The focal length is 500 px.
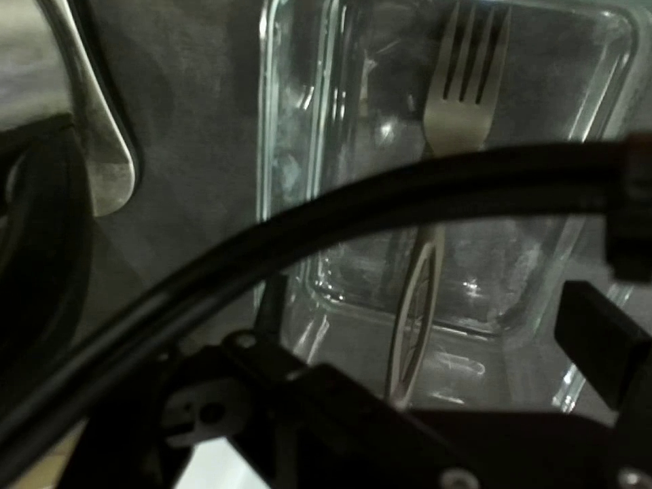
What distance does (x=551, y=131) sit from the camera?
0.634 ft

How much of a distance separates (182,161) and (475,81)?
0.145 m

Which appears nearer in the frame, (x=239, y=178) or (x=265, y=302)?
(x=265, y=302)

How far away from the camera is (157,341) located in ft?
0.332

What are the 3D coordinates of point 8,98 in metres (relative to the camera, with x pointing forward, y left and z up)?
(0.191, 0.120, 0.055)

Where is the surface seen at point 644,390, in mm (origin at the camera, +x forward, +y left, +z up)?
(91, -59, -27)

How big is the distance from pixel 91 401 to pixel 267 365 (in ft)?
0.116

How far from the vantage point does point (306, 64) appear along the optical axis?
182 mm

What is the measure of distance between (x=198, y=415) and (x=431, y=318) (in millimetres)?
110

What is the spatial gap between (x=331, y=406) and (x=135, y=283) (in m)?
0.249

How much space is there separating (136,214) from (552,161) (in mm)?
239

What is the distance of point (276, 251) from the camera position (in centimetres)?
10.0

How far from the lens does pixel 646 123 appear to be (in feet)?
0.602

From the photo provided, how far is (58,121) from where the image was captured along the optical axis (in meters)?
0.210

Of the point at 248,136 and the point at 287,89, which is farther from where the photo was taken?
the point at 248,136

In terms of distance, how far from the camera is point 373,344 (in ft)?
0.889

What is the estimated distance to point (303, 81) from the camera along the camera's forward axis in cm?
18.0

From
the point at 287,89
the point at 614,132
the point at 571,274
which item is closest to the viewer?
the point at 287,89

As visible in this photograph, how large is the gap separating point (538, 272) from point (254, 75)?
6.05 inches

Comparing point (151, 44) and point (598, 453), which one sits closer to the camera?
point (598, 453)

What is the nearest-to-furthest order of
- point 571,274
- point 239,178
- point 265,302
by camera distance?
point 265,302 → point 571,274 → point 239,178

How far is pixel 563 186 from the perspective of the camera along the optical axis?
85mm

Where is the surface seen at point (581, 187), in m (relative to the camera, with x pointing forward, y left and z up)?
(0.085, -0.044, 0.010)
